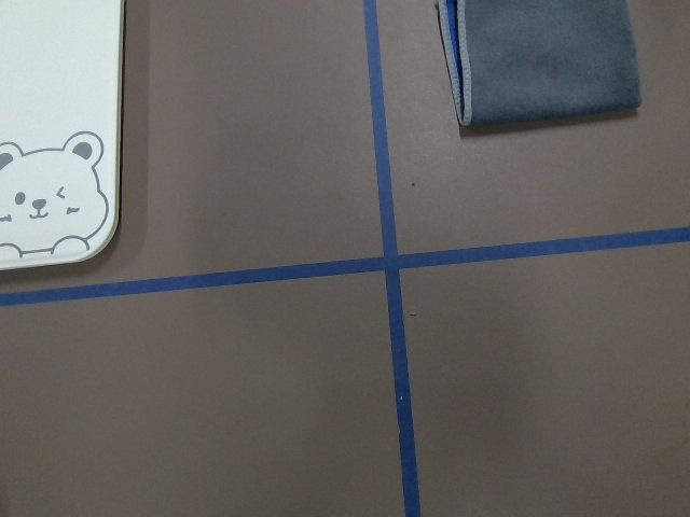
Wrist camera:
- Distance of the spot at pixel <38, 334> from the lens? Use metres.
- 0.376 metres
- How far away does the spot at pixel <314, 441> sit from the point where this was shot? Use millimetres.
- 337 millimetres
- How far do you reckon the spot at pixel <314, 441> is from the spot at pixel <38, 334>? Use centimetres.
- 22.5 centimetres
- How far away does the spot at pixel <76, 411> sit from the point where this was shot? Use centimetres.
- 36.0 centimetres
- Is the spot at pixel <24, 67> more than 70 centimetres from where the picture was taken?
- no
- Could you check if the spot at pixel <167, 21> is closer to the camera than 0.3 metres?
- no
